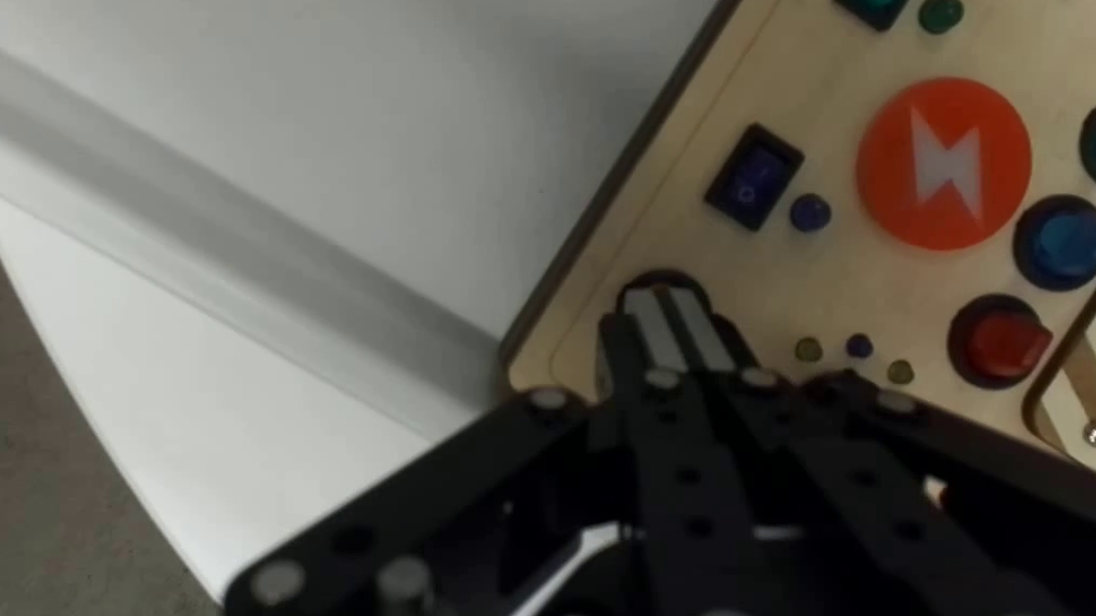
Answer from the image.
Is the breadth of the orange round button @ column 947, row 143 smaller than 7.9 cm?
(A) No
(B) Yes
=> (B) Yes
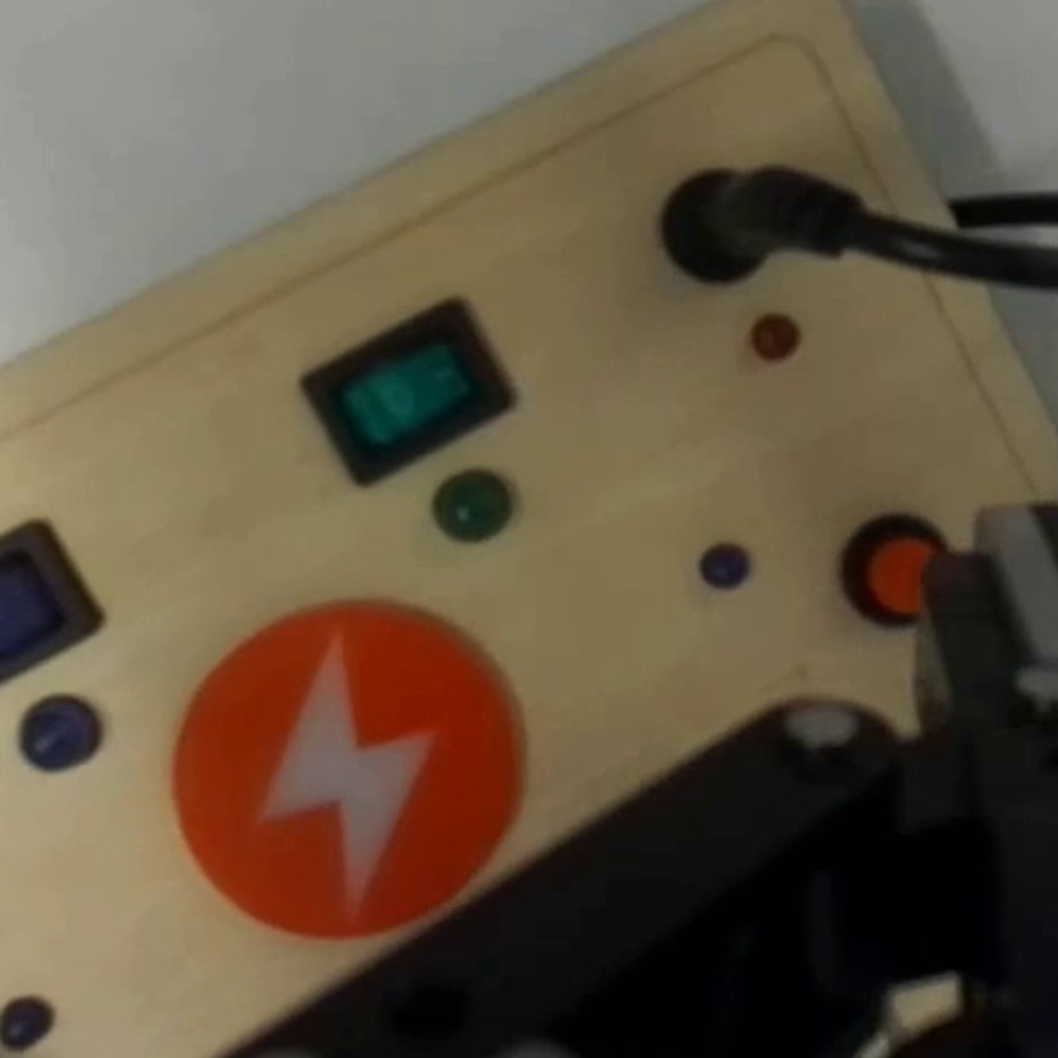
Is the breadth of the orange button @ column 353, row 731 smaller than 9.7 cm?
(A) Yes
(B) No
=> (A) Yes
